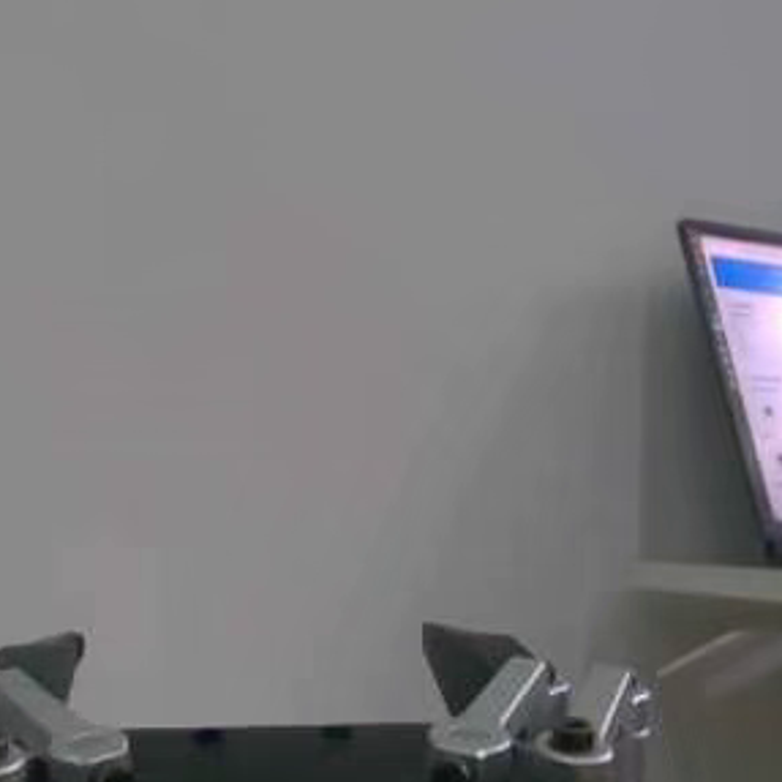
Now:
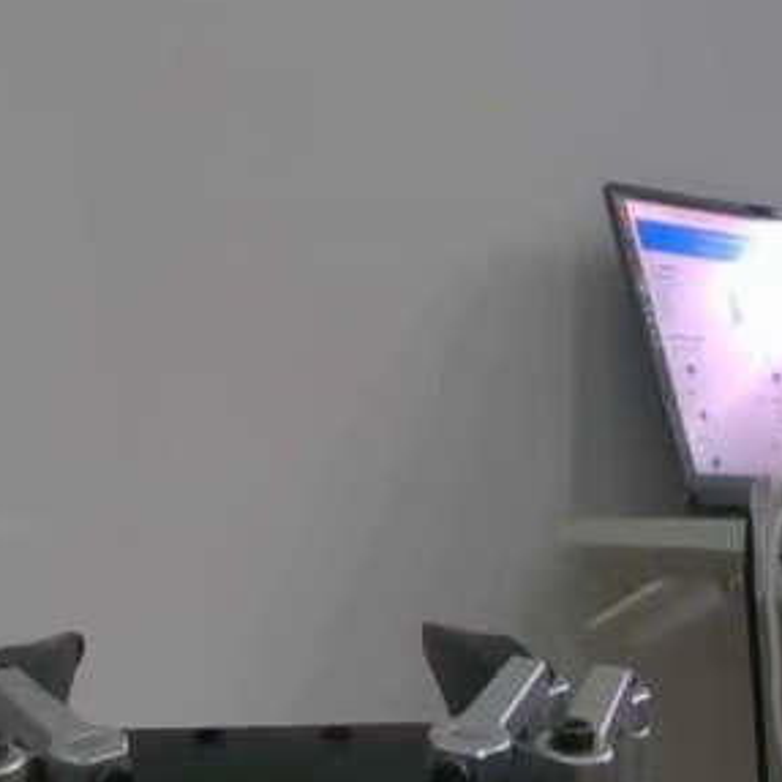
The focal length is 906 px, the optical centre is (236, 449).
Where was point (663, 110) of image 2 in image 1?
[740, 144]
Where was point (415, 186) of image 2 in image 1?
[484, 224]
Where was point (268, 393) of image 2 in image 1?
[333, 431]
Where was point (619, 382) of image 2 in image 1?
[693, 423]
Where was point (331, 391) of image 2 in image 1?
[396, 429]
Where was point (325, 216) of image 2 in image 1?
[393, 254]
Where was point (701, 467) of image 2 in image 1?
[780, 513]
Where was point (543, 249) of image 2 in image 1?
[615, 286]
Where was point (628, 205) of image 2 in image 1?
[702, 241]
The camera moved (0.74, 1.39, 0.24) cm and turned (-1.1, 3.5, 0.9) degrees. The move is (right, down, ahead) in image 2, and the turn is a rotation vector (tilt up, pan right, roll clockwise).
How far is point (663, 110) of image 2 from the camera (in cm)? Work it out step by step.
In image 1: (740, 144)
Lens distortion: small
Without the rotation = (740, 144) rotated by (1.1, -3.5, -0.9) degrees = (668, 127)
Shift in y = 127 - 110 = 17 px
Pixels from centre = 127 - 449 = -322 px
Depth = (focal length × move down - pixels from centre × move ahead) / shift = (906 × 1.39 - (-322) × 0.24) / 17 = (1259.34 - (-77.28)) / 17 = 1336.62 / 17 = 78.6 cm
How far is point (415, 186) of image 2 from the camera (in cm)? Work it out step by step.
In image 1: (484, 224)
Lens distortion: small
Without the rotation = (484, 224) rotated by (1.1, -3.5, -0.9) degrees = (423, 205)
Shift in y = 205 - 186 = 19 px
Pixels from centre = 205 - 449 = -244 px
Depth = (focal length × move down - pixels from centre × move ahead) / shift = (906 × 1.39 - (-244) × 0.24) / 19 = (1259.34 - (-58.56)) / 19 = 1317.9 / 19 = 69.4 cm
